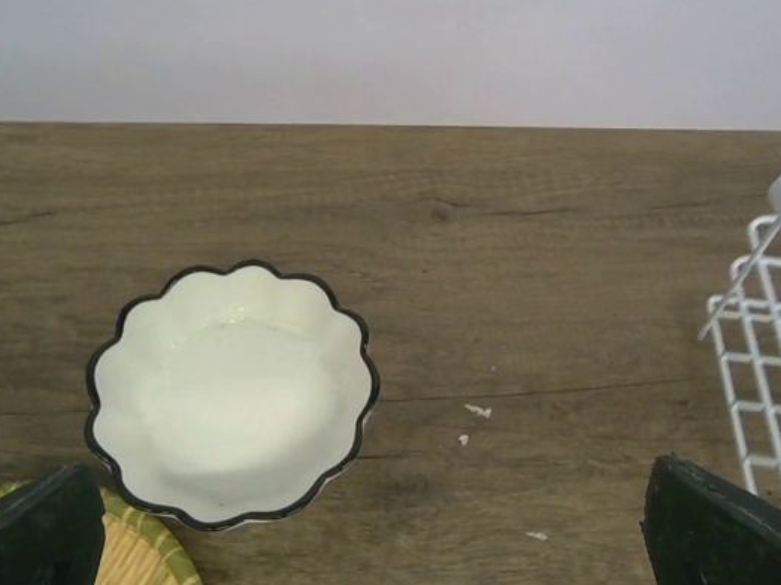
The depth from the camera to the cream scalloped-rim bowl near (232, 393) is 318 mm.
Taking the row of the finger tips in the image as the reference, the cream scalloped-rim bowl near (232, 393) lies above it.
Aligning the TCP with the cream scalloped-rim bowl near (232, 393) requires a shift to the left.
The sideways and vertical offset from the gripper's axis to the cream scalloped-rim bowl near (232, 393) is 75 mm left and 115 mm down.
